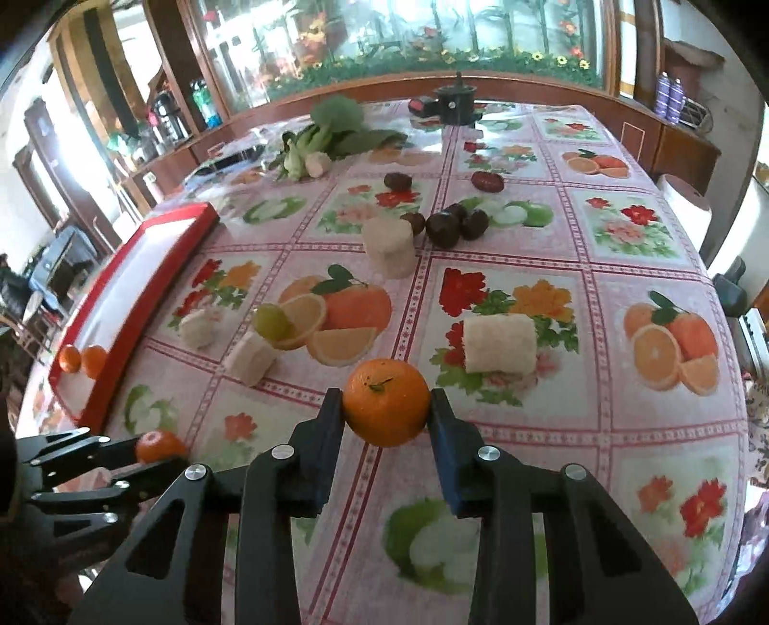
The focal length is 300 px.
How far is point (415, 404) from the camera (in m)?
0.106
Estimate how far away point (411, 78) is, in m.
0.863
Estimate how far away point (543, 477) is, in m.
0.066
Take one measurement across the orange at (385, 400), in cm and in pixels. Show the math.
Actual size ≈ 3.5 cm
Endpoints: (378, 445), (392, 359)
Size in pixels = √((392 - 378)² + (445 - 359)²) = 87 px
